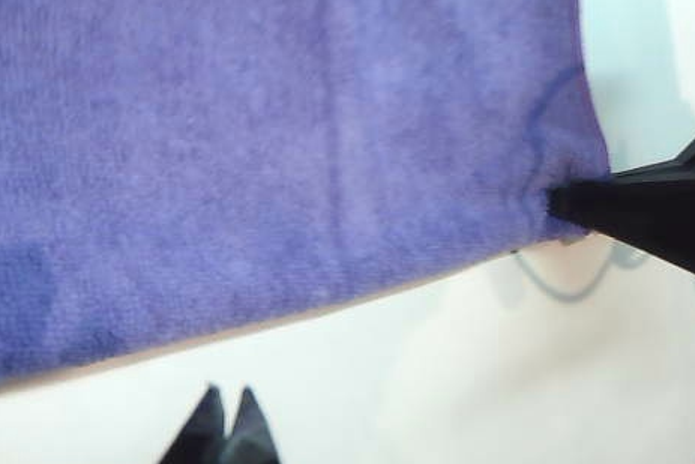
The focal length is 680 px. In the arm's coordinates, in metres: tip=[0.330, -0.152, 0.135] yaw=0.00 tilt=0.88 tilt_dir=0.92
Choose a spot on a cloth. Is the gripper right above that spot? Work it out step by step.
Cloth: pixel (167, 68)
Going straight down, the gripper lands at: (30, 335)
Gap right in the image ≈ 0.032 m
Gap up in the image ≈ 0.073 m
Image right, in the arm's axes = (cos(yaw), sin(yaw)) = (cos(0.00), sin(0.00)) = (1.000, 0.000)
Image up, in the arm's axes = (-sin(yaw), cos(yaw)) = (0.000, 1.000)
Move = gap right · image right + gap up · image up = 0.032 · (1.000, 0.000) + 0.073 · (0.000, 1.000) = (0.032, 0.073) m
Goal = tip + move = (0.330, -0.152) + (0.032, 0.073) = (0.362, -0.079) m
Length of the move = √(0.032² + 0.073²) = 0.080 m
Lined up (within 0.02 m)? 0.080 ≥ 0.02, so no
